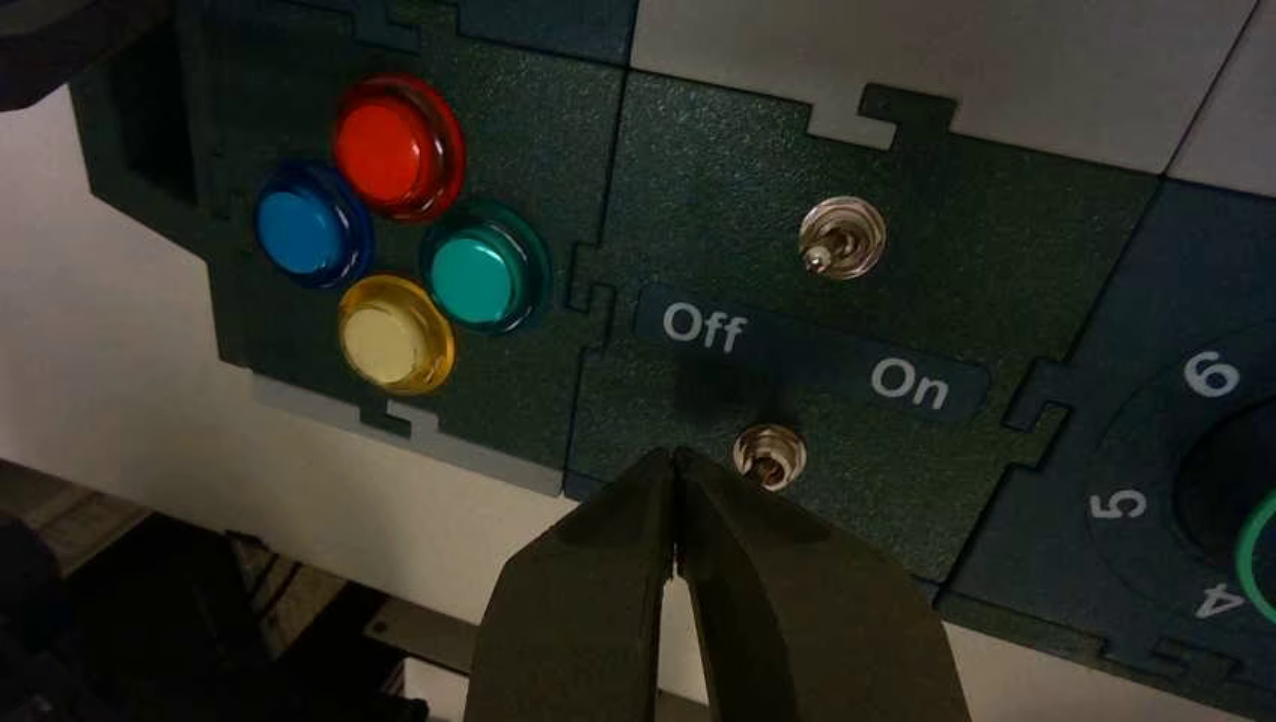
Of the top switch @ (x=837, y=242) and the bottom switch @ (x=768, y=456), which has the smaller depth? The top switch
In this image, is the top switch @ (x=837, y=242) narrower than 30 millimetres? Yep
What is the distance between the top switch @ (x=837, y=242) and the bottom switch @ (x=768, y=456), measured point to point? 52 millimetres
